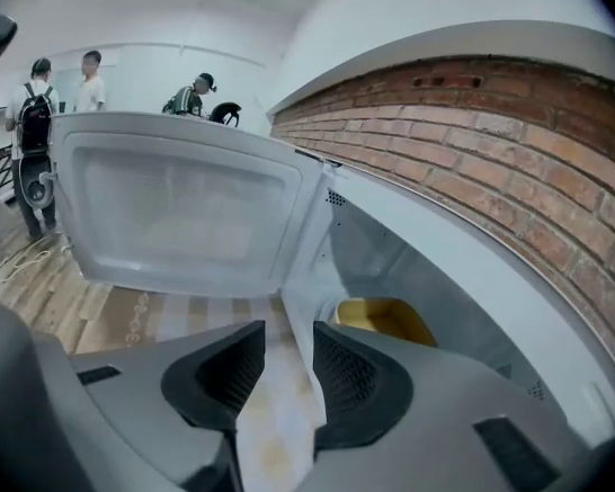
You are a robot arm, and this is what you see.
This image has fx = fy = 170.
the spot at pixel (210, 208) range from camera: 0.17 m
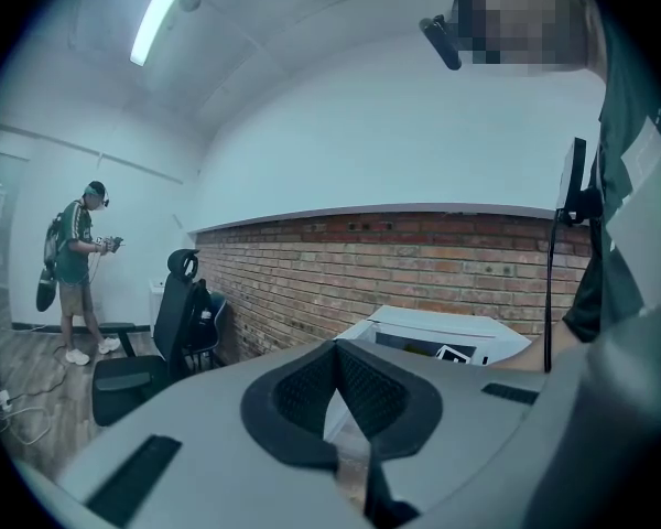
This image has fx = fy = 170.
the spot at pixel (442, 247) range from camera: 0.64 m
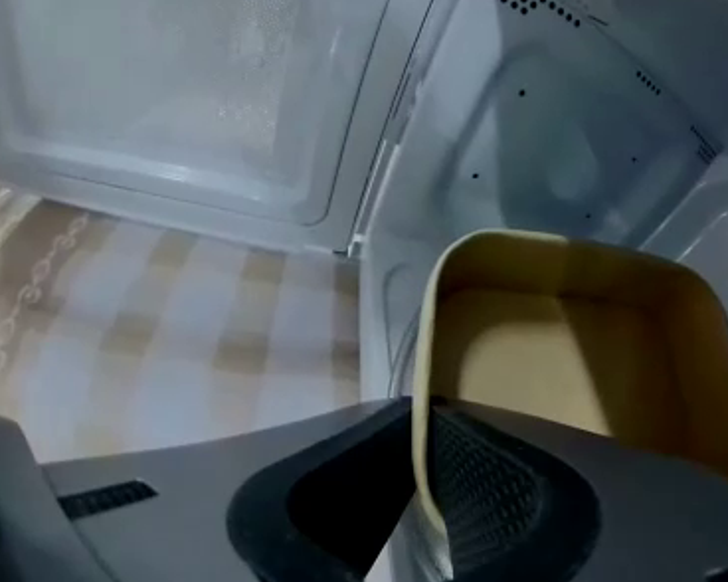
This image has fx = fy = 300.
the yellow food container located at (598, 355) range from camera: 0.12 m
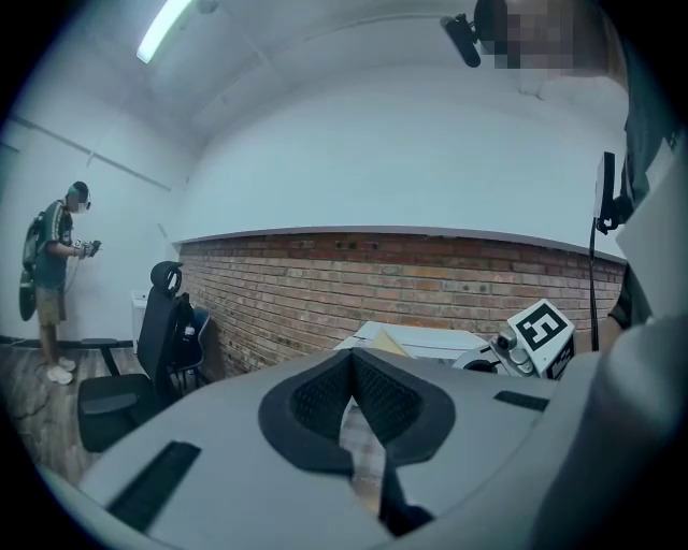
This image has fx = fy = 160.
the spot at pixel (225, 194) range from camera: 1.10 m
